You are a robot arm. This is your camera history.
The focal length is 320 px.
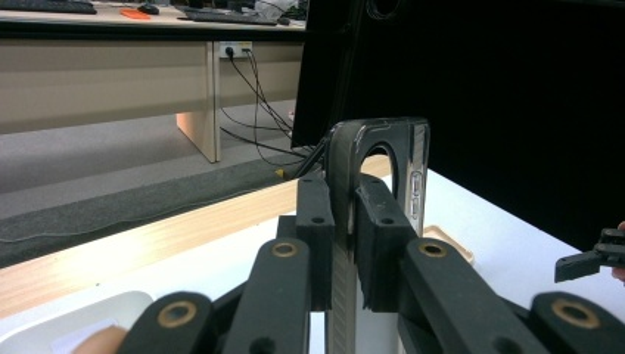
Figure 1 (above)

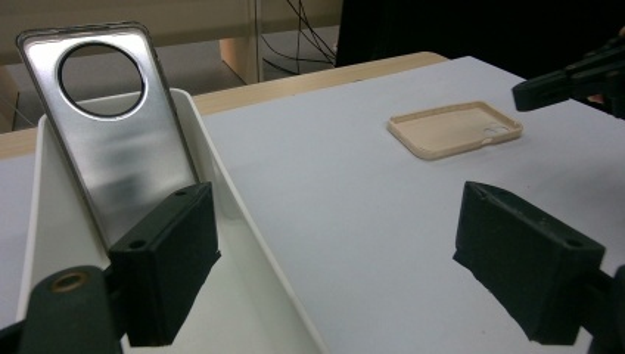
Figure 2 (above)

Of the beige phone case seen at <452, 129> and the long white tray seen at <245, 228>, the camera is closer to the long white tray.
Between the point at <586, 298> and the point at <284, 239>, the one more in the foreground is the point at <586, 298>.
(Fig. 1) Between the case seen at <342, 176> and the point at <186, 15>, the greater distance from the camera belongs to the point at <186, 15>.
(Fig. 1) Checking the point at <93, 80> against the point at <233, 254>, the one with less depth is the point at <233, 254>.
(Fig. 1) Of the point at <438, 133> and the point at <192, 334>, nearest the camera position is the point at <192, 334>.
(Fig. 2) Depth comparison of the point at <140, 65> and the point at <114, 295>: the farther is the point at <140, 65>.
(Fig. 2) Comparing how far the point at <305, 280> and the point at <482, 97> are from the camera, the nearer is the point at <305, 280>.
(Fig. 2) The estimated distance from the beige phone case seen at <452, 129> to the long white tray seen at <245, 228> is 0.3 meters.
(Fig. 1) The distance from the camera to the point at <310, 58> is 1.4 meters.
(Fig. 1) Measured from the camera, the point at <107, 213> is 1.4 meters away.
